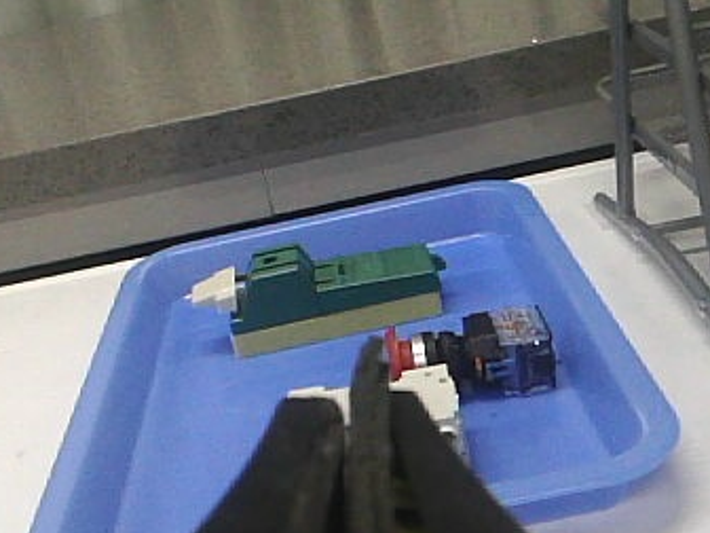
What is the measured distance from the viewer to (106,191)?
2.469 ft

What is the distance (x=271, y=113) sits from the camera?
0.732 meters

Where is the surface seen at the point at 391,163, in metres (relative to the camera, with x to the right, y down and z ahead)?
(0.027, -0.075, 0.758)

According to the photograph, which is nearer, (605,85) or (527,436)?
(527,436)

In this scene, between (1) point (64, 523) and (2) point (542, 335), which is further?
(2) point (542, 335)

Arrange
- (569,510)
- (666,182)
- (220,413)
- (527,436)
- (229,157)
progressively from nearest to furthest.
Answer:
(569,510)
(527,436)
(220,413)
(666,182)
(229,157)

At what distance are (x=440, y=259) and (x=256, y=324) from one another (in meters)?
0.112

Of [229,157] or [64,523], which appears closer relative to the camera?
[64,523]

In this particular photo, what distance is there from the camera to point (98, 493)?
46.8 centimetres

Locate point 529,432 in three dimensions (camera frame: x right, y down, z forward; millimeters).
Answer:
(78, 74, 467)

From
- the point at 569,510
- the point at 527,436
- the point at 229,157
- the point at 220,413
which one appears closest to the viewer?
the point at 569,510

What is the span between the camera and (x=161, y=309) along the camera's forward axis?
652 mm

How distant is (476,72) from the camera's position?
0.727 metres

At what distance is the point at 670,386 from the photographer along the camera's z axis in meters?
0.483

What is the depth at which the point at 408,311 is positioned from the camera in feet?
1.911

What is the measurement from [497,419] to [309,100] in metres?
0.327

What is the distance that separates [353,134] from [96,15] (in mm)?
645

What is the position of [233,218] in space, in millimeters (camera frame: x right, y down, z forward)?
(-91, -36, 771)

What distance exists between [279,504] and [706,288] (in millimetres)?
456

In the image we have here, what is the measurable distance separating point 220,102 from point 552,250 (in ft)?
0.976

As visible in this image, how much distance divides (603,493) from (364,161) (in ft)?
1.318

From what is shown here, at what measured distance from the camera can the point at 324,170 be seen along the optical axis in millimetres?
758

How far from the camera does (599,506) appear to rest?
1.338 feet
